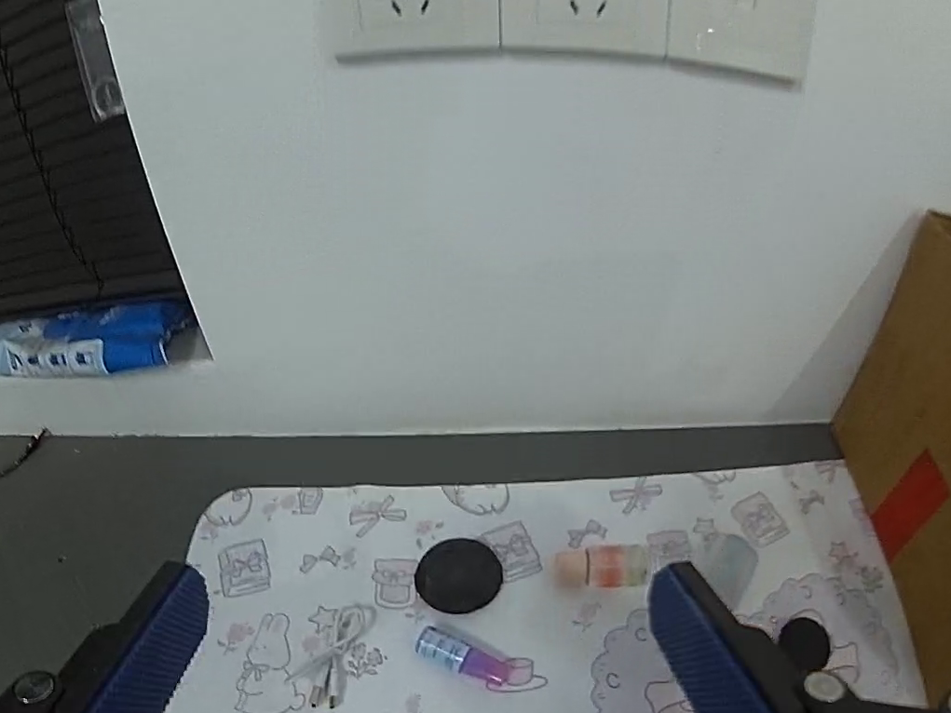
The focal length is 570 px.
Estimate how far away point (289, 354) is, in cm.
39.1
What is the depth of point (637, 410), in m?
0.421
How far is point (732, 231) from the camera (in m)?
0.302
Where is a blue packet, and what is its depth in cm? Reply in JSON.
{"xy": [81, 349], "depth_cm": 37.8}
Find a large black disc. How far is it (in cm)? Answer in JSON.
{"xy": [458, 574], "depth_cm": 34.5}
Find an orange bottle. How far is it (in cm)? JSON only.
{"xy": [603, 565], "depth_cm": 33.0}
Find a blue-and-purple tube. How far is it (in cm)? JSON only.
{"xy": [474, 653], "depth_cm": 30.6}
